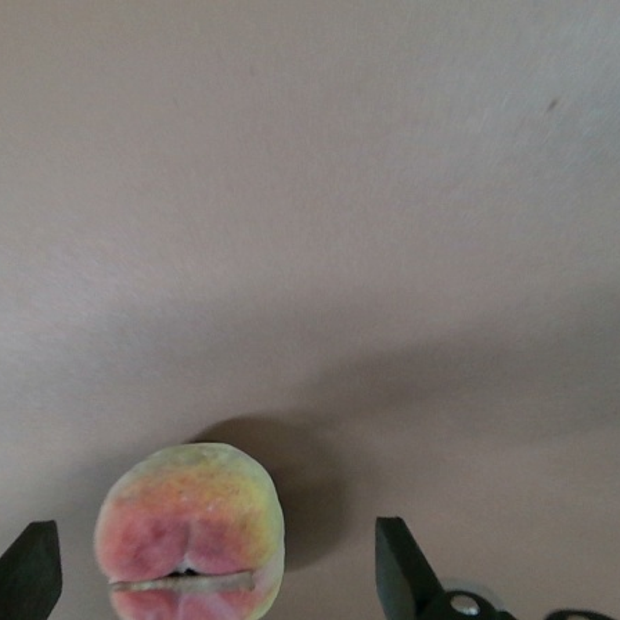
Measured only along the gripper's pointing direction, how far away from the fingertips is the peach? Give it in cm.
2.7

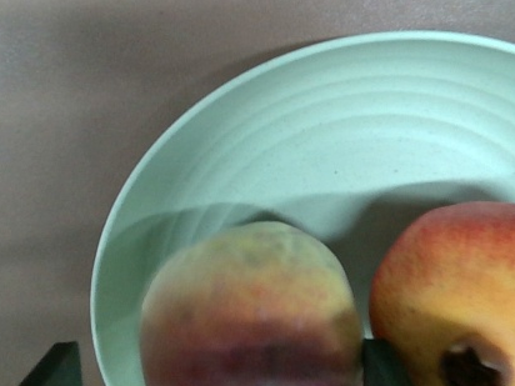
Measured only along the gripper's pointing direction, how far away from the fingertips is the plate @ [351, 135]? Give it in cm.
2.3

